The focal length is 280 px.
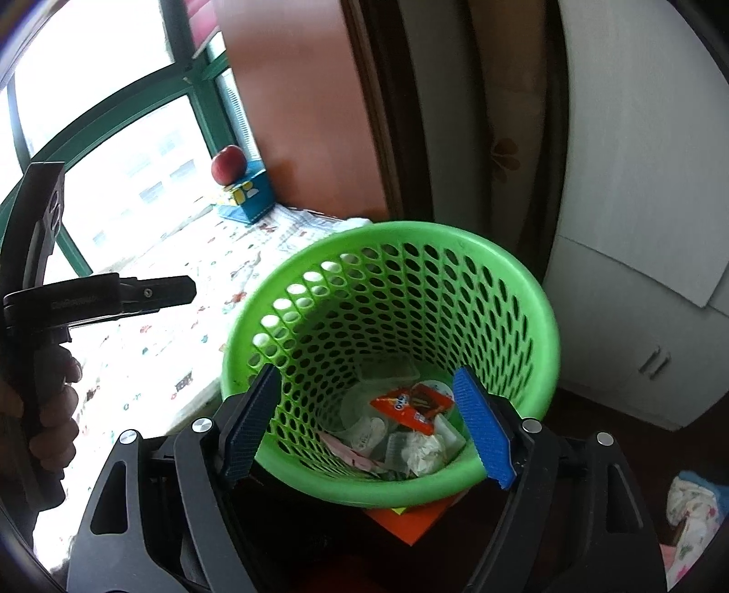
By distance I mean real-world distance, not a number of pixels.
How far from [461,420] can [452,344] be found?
0.380 ft

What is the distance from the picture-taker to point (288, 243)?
1.410 feet

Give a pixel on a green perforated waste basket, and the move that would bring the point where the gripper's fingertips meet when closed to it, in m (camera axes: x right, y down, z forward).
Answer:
(391, 237), offset (0.025, -0.100, 0.177)

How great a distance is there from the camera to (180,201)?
76.8 cm

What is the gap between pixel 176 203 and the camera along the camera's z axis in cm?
75.8

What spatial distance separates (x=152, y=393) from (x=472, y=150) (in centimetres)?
70.0

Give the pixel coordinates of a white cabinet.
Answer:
(638, 227)

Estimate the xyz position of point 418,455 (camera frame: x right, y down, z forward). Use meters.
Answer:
(0.055, 0.176, 0.270)

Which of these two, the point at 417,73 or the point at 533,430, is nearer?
the point at 533,430

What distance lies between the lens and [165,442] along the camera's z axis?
6.3 centimetres

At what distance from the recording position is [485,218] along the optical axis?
0.631m

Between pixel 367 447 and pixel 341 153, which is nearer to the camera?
pixel 367 447

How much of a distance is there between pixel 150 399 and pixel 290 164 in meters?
0.428

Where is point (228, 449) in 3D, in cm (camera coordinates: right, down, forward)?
(-3.9, 4.4, 6.4)

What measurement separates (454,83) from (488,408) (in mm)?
517

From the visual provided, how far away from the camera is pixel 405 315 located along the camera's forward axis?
0.380 meters

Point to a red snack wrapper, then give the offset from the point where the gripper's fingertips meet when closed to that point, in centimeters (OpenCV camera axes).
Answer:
[408,409], offset (4.7, 10.0, 18.5)

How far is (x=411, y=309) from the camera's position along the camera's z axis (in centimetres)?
36.5

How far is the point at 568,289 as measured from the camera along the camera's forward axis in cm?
47.3

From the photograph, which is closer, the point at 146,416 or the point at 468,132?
the point at 146,416
